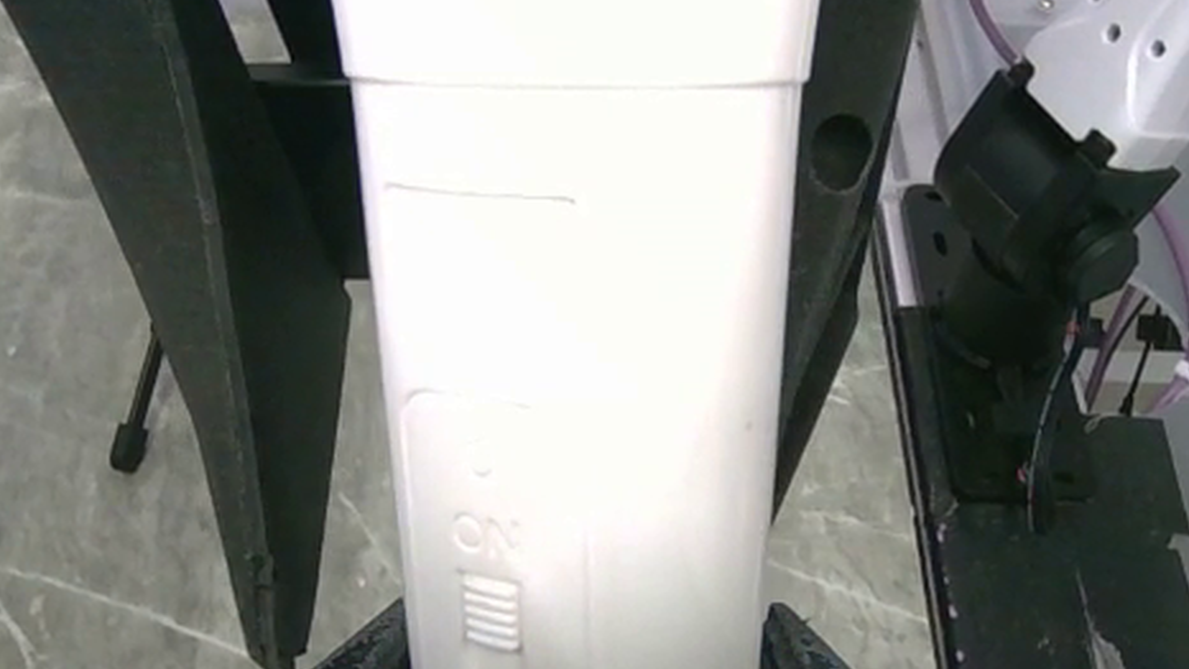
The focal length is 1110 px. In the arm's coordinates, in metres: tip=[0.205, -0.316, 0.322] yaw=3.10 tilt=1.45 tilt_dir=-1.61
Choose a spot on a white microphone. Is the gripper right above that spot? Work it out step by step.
White microphone: pixel (572, 6)
Going straight down, the gripper lands at: (610, 621)
Gap right in the image ≈ -0.002 m
Gap up in the image ≈ -0.001 m
Image right, in the arm's axes = (cos(yaw), sin(yaw)) = (cos(3.10), sin(3.10)) = (-0.999, 0.042)
Image up, in the arm's axes = (-sin(yaw), cos(yaw)) = (-0.042, -0.999)
Move = gap right * image right + gap up * image up = -0.002 * (-0.999, 0.042) + (-0.001) * (-0.042, -0.999) = (0.002, 0.001) m
New position = tip + move = (0.205, -0.316) + (0.002, 0.001) = (0.207, -0.315) m
Distance to move = sqrt(0.002^2 + 0.001^2) = 0.002 m
Lined up (within 0.02 m)? 0.002 < 0.02, so yes
